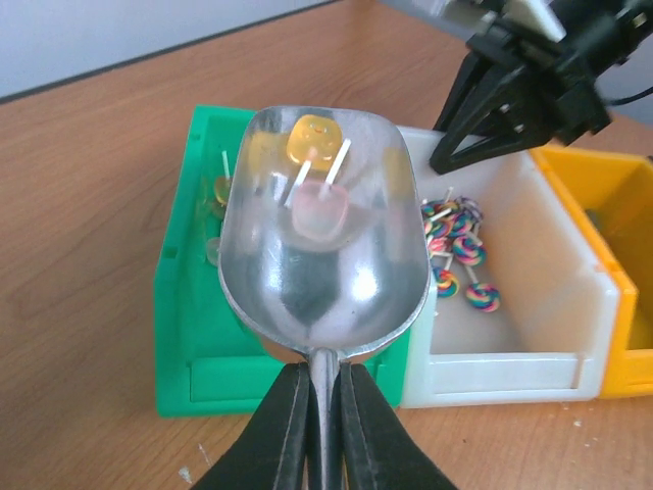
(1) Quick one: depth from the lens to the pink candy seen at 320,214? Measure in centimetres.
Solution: 14.1 centimetres
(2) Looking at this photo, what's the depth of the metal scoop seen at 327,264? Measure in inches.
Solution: 5.2 inches
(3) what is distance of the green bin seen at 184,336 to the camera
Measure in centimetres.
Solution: 18.4 centimetres
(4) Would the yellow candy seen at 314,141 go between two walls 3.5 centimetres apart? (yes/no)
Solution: yes
